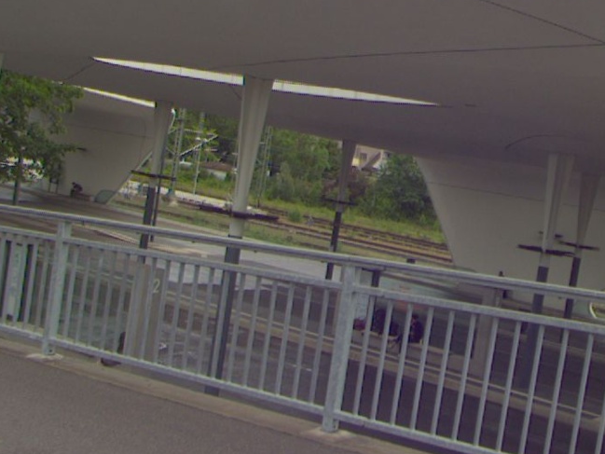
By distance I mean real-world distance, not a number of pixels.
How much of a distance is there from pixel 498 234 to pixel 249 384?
29.3 meters

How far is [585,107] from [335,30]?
4133 millimetres

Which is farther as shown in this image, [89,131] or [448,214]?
[89,131]

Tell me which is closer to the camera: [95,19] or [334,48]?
[334,48]

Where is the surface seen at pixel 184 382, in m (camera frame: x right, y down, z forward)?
(-2.68, 3.49, 21.78)

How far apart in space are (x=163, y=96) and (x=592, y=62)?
77.4ft

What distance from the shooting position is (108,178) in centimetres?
6903

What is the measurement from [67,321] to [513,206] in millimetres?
44085

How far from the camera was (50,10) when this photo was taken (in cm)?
1720

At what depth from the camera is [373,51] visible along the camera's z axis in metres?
13.7

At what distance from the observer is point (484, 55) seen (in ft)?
40.5

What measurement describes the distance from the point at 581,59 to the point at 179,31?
7212 millimetres

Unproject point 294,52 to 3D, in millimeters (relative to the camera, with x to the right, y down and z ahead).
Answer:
(-93, -2693, 14961)

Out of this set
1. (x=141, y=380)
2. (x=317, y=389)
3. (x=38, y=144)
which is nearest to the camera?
(x=141, y=380)

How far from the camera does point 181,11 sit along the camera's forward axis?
1484cm

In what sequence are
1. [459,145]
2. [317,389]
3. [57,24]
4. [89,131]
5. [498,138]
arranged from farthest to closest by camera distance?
1. [89,131]
2. [459,145]
3. [498,138]
4. [317,389]
5. [57,24]

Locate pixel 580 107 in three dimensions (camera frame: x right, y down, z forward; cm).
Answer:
(439, -181, 1413)

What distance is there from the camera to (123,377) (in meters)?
20.5

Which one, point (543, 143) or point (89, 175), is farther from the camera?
point (89, 175)

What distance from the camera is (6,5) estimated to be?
1787cm

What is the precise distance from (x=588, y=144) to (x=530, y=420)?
6886 mm

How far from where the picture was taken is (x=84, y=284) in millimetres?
6524

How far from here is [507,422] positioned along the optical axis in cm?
2233
